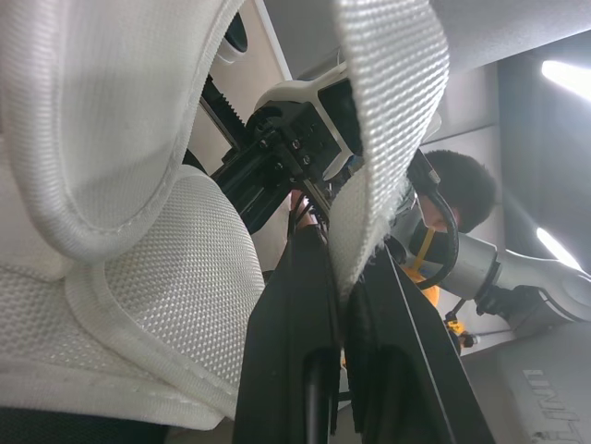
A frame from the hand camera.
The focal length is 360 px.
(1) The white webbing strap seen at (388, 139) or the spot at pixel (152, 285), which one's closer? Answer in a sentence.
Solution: The white webbing strap seen at (388, 139) is closest.
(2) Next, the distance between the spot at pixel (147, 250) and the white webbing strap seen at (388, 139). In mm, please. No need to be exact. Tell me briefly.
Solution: Close to 67 mm.
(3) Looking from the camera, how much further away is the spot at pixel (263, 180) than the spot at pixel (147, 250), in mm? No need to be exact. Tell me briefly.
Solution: Looks like 91 mm.
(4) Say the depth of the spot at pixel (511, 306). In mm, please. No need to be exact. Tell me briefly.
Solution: 323 mm or so.
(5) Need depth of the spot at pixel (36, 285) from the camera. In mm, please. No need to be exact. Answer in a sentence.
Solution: I'd estimate 71 mm.
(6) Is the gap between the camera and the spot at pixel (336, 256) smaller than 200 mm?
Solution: Yes
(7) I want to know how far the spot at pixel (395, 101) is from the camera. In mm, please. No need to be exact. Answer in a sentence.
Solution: Its depth is about 61 mm.
